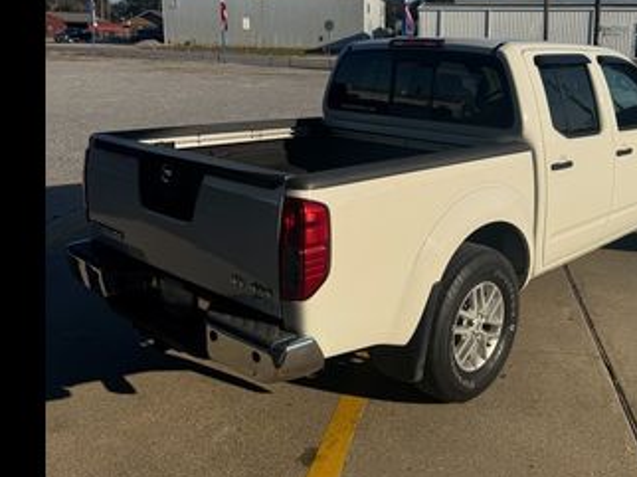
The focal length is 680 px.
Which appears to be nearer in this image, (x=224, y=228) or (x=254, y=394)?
(x=224, y=228)

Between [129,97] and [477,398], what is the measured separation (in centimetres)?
1732

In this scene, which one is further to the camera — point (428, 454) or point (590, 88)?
point (590, 88)

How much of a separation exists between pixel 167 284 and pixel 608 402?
7.66 ft

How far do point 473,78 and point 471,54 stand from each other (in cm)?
16

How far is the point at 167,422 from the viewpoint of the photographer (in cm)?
359

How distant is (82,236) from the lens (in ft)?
21.4

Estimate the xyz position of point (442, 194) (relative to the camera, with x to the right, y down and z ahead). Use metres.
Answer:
(0.59, -0.21, 3.20)

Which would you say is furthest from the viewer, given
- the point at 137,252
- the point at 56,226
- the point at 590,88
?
the point at 56,226

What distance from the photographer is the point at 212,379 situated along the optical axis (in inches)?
158

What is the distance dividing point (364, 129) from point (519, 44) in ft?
4.18

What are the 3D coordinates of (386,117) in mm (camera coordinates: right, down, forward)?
(467, -831, 4637)

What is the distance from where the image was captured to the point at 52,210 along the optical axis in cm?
741

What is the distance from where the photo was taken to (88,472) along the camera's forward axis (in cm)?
325

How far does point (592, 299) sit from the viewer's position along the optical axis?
4.91 m

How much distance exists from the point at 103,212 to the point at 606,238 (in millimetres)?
3231

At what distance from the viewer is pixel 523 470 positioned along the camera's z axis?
3047 mm

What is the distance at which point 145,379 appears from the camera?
403 cm

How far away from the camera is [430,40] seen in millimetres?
4223

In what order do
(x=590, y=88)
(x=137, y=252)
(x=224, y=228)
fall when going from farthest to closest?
(x=590, y=88), (x=137, y=252), (x=224, y=228)

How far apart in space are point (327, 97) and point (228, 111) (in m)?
11.1

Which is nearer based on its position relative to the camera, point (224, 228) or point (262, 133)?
point (224, 228)

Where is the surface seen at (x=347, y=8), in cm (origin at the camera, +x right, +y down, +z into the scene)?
(251, -2079, 6040)
